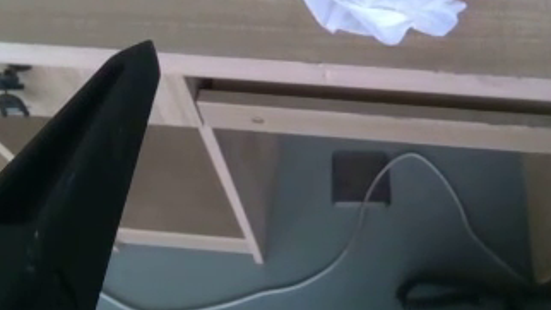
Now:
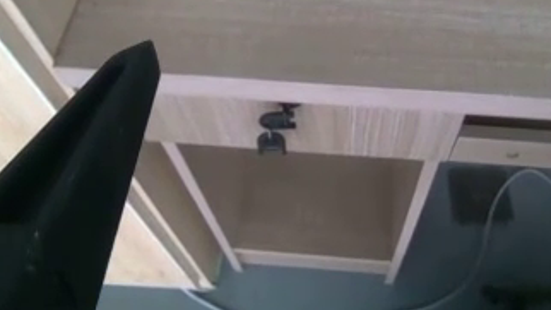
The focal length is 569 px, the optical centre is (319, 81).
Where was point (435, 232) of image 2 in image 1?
[311, 212]
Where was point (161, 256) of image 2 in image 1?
hidden
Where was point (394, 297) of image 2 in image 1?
[262, 275]
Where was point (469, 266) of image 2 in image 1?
[340, 245]
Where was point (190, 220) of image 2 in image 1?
hidden
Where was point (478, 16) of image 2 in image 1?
out of view
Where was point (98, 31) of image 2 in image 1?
out of view
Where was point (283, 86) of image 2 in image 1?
out of view
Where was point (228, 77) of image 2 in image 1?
out of view
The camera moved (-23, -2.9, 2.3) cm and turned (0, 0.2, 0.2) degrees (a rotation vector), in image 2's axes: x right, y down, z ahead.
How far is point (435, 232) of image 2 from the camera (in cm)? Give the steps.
In image 1: (311, 212)
Lens distortion: small
Without the rotation = (311, 212) rotated by (0, -0.2, -0.2) degrees = (309, 212)
Disparity in x = 309 - 435 = -126 px
Pixels from centre = 309 - 319 = -10 px
Depth = (focal length × move right - pixels from centre × move ahead) / disparity = (569 × (-23) - (-10) × 2.3) / (-126) = (-13087 - (-23)) / (-126) = -13064 / (-126) = 103.7 cm
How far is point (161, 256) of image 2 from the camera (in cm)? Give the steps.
In image 1: hidden, so can't triangulate
Depth ≈ 77.8 cm
